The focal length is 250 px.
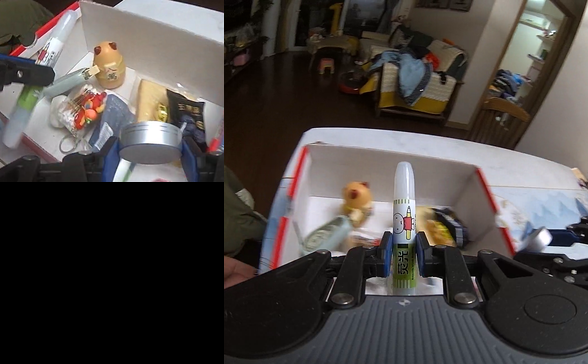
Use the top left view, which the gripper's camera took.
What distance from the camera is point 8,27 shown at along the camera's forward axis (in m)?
0.627

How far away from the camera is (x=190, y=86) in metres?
0.363

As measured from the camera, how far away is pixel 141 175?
11.95 inches

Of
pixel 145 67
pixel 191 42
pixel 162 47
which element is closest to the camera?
pixel 191 42

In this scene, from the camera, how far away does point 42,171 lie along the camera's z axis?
0.093 m

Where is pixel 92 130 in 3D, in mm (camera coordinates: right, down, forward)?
(-25, 51, 323)

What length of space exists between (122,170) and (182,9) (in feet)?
1.281

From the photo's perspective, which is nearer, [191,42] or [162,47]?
[191,42]

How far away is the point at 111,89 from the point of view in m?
0.402

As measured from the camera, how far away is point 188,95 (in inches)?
14.60

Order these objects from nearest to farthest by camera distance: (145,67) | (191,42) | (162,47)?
(191,42), (162,47), (145,67)

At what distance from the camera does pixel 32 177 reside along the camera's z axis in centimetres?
8.2

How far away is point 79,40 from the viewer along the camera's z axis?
435mm

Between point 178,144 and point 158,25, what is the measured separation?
0.757 feet

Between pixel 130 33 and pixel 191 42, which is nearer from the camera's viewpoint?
pixel 191 42

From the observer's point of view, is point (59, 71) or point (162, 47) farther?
point (59, 71)

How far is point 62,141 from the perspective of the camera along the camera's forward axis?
0.354 metres

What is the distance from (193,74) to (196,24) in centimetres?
19.3

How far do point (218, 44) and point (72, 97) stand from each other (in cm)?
21.1

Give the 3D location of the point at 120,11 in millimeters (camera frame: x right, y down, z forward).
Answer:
(11, -115, 354)

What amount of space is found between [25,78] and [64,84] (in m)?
0.188

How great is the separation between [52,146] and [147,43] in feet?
0.664

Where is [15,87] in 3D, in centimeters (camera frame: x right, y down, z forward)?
(-13.7, -0.4, 33.7)
